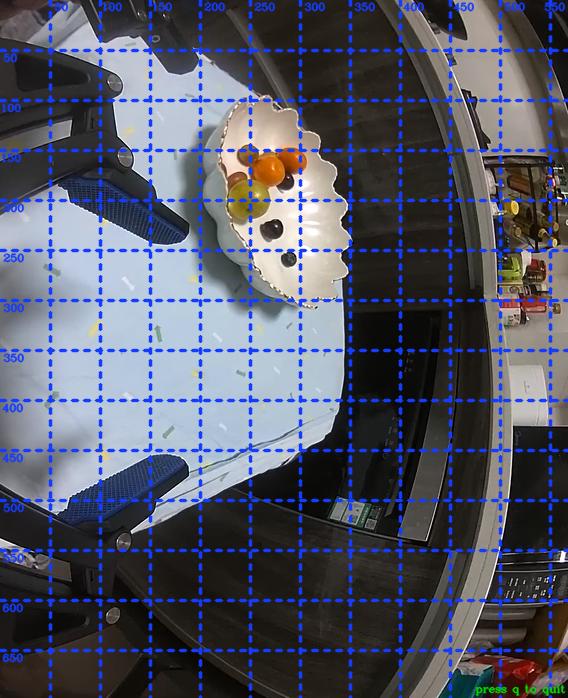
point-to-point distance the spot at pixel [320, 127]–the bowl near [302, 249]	0.406m.
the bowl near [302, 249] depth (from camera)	0.424m.
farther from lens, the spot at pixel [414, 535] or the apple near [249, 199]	The spot at pixel [414, 535].
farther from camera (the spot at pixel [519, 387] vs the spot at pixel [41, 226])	The spot at pixel [519, 387].
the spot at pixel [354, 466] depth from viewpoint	0.494m.
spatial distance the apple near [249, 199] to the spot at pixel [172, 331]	0.160m.
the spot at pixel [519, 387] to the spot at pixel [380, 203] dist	0.654m.
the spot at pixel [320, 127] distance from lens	0.554m.
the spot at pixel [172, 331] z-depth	0.259m.
